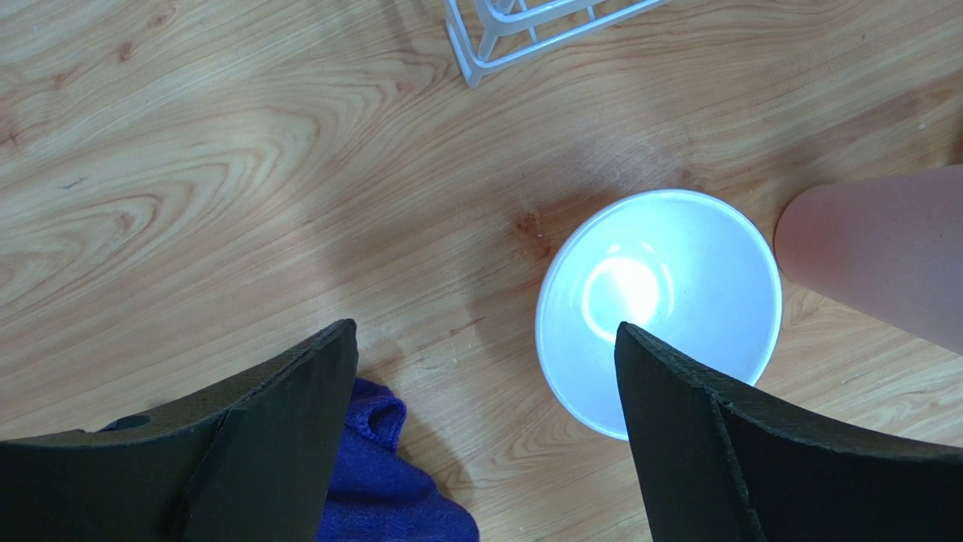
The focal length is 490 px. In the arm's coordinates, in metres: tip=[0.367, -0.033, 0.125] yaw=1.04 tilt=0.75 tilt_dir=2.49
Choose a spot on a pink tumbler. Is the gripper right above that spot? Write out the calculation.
Pink tumbler: at (882, 249)
Where the gripper would land: (464, 282)
Offset right in the picture ≈ 0.172 m
Offset up in the picture ≈ 0.025 m
Picture right, in the arm's axes = (cos(yaw), sin(yaw)) = (cos(1.04), sin(1.04)) = (0.506, 0.862)
Picture up, in the arm's axes = (-sin(yaw), cos(yaw)) = (-0.862, 0.506)
Move = offset right × picture right + offset up × picture up = 0.172 × (0.506, 0.862) + 0.025 × (-0.862, 0.506) = (0.065, 0.161) m
Target = tip + move = (0.367, -0.033) + (0.065, 0.161) = (0.432, 0.128) m
Length of the move = √(0.065² + 0.161²) = 0.174 m
Lined up (within 0.02 m)? 0.174 ≥ 0.02, so no
